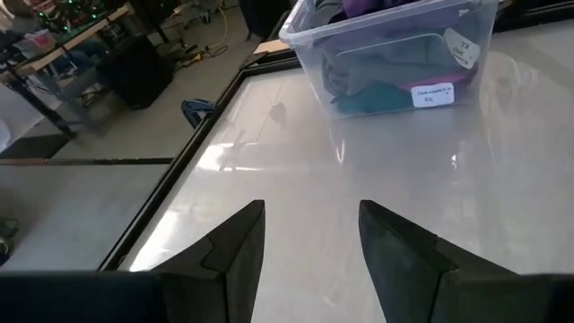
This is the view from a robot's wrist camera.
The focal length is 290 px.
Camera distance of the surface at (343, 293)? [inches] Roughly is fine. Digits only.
11

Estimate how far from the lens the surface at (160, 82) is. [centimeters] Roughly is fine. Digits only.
349

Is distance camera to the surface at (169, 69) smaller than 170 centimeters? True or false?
false

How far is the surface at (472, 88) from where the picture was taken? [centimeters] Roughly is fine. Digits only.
36

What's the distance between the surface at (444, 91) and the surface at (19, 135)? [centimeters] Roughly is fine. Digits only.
496

